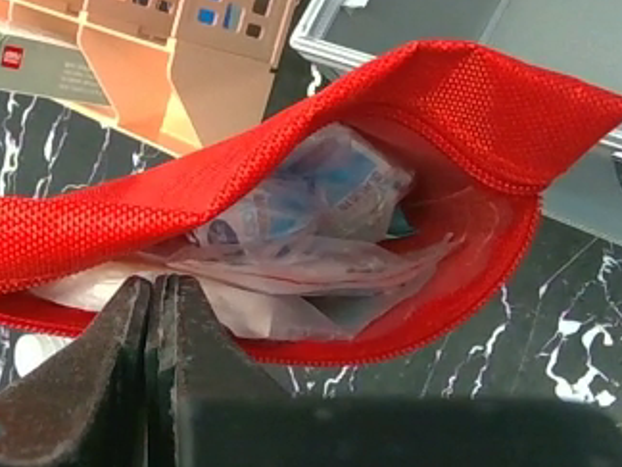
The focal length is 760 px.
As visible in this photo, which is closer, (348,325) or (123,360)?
(123,360)

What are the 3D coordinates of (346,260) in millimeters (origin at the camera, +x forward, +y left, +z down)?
(180, -8, 6)

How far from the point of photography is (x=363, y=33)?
0.888ft

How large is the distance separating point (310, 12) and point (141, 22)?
0.795 ft

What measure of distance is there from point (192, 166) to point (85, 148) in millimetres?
442

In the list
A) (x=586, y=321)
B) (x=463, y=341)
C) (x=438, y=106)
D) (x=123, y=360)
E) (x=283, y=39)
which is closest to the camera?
(x=123, y=360)

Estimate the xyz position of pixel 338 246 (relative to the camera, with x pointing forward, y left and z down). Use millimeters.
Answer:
(182, -6, 3)

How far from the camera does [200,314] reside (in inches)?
4.54

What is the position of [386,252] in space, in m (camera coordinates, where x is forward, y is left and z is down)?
(0.190, -0.018, 0.005)

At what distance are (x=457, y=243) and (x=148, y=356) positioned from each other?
10.2cm

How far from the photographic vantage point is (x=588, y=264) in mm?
364

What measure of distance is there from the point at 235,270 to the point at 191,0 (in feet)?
0.872

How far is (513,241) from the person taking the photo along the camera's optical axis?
7.07 inches

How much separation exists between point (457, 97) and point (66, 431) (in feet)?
0.385

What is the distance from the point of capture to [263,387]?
88 mm

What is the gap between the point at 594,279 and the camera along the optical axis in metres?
0.363

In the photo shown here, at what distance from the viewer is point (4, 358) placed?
0.634m

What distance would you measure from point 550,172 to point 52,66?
34.4 cm

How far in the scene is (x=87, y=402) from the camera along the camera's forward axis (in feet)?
0.259

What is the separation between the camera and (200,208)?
13.8cm

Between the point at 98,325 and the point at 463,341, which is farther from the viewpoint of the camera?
the point at 463,341

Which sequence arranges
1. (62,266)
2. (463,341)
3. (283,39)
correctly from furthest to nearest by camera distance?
1. (283,39)
2. (463,341)
3. (62,266)
